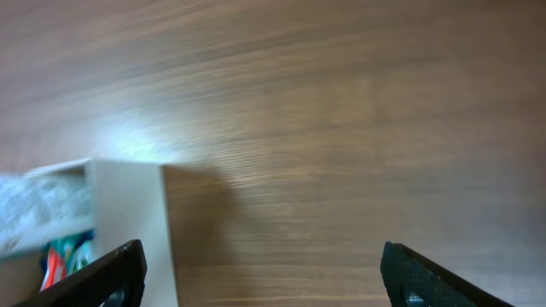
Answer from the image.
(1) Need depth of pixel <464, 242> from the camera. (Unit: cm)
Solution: Estimated at 25.3 centimeters.
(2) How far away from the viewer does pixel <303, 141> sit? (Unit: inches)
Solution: 11.6 inches.
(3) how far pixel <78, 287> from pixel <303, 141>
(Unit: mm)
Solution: About 249 millimeters apart.
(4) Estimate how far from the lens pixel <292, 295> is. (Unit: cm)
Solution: 28.3 centimeters, roughly.
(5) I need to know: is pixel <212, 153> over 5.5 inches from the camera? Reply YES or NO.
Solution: YES
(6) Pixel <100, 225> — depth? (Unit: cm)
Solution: Estimated at 22.5 centimeters.
